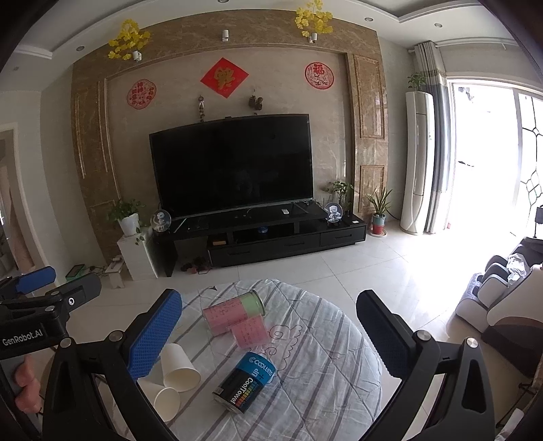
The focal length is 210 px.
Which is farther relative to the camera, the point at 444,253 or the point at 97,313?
the point at 444,253

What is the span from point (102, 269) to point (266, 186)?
2.19 metres

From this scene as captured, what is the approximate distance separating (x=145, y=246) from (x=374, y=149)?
100.29 inches

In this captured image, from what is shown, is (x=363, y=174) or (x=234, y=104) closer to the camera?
(x=234, y=104)

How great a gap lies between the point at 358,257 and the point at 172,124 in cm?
217.7

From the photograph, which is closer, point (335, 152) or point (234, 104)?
point (234, 104)

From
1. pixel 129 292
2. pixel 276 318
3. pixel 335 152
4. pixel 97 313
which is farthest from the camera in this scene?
pixel 335 152

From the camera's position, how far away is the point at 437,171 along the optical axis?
181.0 cm

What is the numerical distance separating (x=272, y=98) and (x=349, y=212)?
145.0 centimetres

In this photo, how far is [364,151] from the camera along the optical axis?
6.469 ft

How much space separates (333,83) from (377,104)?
540 millimetres

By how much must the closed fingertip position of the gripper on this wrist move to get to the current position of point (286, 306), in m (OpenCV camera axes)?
(0.047, 0.150, 0.378)

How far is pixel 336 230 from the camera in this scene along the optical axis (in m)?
1.96

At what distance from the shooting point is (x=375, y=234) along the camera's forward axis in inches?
88.59

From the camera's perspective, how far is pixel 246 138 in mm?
1664

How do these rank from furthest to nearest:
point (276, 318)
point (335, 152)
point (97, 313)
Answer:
point (335, 152), point (97, 313), point (276, 318)

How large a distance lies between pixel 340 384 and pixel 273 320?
0.733 feet

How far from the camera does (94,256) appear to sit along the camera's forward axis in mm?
1969

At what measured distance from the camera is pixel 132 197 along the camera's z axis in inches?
70.60

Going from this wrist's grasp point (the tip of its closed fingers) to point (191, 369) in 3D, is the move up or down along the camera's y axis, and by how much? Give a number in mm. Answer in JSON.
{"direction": "down", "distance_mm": 208}

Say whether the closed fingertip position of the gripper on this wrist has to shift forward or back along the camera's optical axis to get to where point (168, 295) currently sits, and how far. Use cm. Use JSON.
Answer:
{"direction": "back", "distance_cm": 3.3}

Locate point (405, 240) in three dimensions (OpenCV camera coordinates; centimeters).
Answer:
(160.1, 9.2, 206.5)

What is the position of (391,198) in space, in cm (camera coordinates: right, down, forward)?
(159.3, -44.2, 234.6)

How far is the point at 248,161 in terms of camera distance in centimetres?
175.5

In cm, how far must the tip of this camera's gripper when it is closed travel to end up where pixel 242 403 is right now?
26.7

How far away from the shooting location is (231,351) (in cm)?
39.4

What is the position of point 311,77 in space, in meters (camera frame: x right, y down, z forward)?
(0.433, -1.553, 1.638)
